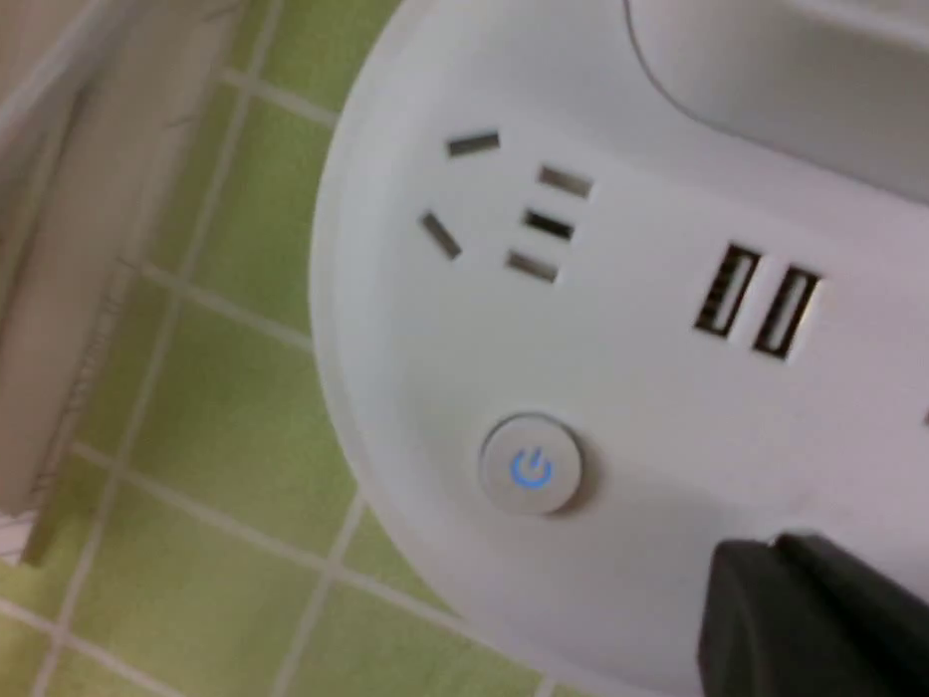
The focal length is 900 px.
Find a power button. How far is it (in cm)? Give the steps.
Location: (531, 459)
Endpoints: (480, 464), (580, 464)
Apparent span = 580 - 480 = 100 px
Actual span ≈ 1.5 cm
Distance = focal length × actual span / apparent span = 900 × 1.5 / 100 = 13.5 cm
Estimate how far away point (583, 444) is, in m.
0.132
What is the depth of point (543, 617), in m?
0.140
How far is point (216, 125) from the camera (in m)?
0.164
